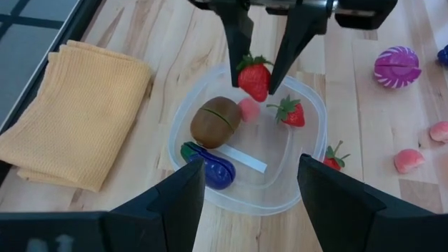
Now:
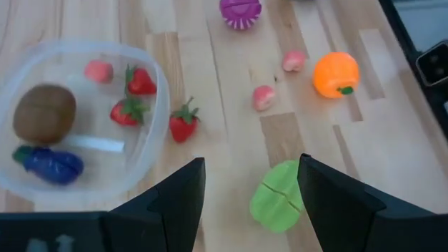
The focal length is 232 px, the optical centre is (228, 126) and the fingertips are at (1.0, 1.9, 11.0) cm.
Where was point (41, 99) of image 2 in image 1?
[219, 107]
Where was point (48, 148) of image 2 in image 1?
[207, 151]
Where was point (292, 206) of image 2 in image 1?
out of view
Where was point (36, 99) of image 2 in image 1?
[215, 106]
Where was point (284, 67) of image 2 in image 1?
[432, 136]
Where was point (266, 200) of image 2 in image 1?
out of view
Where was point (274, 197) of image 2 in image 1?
out of view
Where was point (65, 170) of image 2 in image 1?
[224, 175]
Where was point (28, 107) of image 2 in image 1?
[206, 112]
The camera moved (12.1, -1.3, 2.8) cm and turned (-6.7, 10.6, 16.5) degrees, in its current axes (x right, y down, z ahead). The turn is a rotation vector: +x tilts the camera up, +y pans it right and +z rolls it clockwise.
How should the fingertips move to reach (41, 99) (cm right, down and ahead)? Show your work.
Same point in image 1: (219, 107)
Lens distortion: small
Without the rotation = (219, 107) rotated by (6.7, -10.6, -16.5) degrees = (166, 89)
Disparity in x = 166 - 41 = 125 px
Pixels from centre = 166 - 228 = -62 px
Depth = (focal length * move right - pixels from centre * move ahead) / disparity = (232 * 12.1 - (-62) * 2.8) / 125 = (2807.2 - (-173.6)) / 125 = 2980.8 / 125 = 23.8 cm
Right of the camera ~ -19.4 cm
Down from the camera ~ -2.8 cm
Offset = (right, down, depth) - fingertips = (-19.4, -2.8, 23.8) - (1.0, 1.9, 11.0) = (-20.4, -4.7, 12.8) cm
Between the fingers? no
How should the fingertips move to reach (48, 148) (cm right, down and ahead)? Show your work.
Same point in image 1: (207, 151)
Lens distortion: small
Without the rotation = (207, 151) rotated by (6.7, -10.6, -16.5) degrees = (168, 136)
Disparity in x = 168 - 48 = 120 px
Pixels from centre = 168 - 228 = -60 px
Depth = (focal length * move right - pixels from centre * move ahead) / disparity = (232 * 12.1 - (-60) * 2.8) / 120 = (2807.2 - (-168)) / 120 = 2975.2 / 120 = 24.8 cm
Right of the camera ~ -19.5 cm
Down from the camera ~ 2.4 cm
Offset = (right, down, depth) - fingertips = (-19.5, 2.4, 24.8) - (1.0, 1.9, 11.0) = (-20.5, 0.5, 13.8) cm
Between the fingers? no
